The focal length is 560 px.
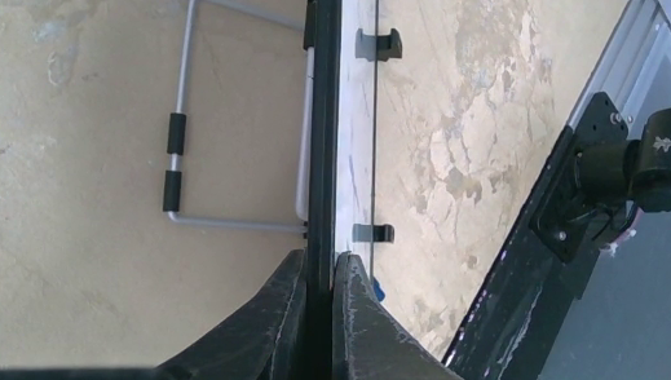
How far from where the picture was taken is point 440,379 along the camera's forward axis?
75mm

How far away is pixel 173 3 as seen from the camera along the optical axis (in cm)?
36.6

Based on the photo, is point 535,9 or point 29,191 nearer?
point 29,191

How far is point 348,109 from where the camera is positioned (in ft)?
0.474

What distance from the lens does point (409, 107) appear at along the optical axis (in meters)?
0.476

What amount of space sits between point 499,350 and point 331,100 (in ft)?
1.498

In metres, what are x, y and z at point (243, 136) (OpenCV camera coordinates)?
(-0.064, -0.038, 0.391)

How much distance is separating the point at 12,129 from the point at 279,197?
6.77 inches

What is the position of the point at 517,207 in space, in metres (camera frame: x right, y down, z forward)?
(0.183, 0.017, 0.550)

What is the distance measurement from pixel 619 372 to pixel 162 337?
526 mm

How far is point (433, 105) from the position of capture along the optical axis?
49.2 cm

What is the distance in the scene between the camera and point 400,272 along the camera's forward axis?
464mm

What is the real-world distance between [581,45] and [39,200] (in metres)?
0.569

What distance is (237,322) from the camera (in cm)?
9.6

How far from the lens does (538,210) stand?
560 mm

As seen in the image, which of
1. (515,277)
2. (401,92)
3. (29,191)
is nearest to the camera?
(29,191)

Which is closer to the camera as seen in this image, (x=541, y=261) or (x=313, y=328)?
(x=313, y=328)

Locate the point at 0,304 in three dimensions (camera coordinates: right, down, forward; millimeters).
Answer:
(-183, 62, 309)

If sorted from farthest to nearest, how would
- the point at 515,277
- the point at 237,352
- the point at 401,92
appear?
the point at 515,277
the point at 401,92
the point at 237,352

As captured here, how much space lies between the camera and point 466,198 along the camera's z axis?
51.0 cm

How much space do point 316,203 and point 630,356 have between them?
651 millimetres

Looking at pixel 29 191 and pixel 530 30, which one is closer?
pixel 29 191

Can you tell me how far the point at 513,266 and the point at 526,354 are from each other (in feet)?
0.285
